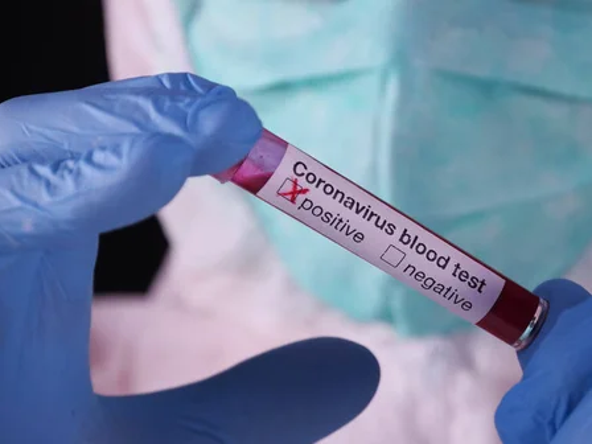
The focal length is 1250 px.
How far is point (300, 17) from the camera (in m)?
0.353
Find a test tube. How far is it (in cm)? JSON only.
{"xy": [389, 238], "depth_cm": 28.5}
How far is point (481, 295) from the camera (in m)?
0.293
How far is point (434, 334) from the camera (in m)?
0.400
